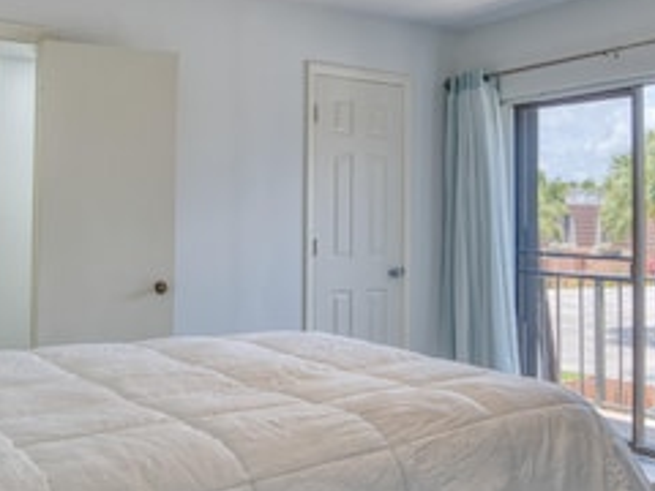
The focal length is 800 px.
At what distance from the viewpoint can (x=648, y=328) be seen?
4.50 m

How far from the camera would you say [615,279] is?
448cm

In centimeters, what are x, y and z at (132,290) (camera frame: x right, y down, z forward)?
(-89, 20, 380)

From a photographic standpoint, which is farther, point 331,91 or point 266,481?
point 331,91

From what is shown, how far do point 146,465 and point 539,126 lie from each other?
153 inches

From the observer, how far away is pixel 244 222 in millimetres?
4334

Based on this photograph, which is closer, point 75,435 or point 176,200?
point 75,435

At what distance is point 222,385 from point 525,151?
3.30 m

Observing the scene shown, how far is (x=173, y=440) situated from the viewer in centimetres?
151

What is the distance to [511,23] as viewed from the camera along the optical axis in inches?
186

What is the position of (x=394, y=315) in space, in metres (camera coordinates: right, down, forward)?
(0.42, 0.42, 4.89)

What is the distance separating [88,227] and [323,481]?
2489 millimetres

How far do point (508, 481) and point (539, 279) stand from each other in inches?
126

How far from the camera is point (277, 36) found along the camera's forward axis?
4.39 meters

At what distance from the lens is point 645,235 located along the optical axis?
416cm

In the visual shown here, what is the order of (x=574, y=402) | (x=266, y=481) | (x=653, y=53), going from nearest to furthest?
1. (x=266, y=481)
2. (x=574, y=402)
3. (x=653, y=53)

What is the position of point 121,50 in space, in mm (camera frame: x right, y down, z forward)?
(-941, -908, 3742)

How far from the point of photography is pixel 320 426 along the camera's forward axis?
5.39 ft

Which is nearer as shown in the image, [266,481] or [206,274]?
[266,481]

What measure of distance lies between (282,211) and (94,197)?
110cm

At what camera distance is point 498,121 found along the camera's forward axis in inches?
187

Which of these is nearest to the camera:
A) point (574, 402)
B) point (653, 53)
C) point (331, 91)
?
point (574, 402)

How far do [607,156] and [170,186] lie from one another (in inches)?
94.1
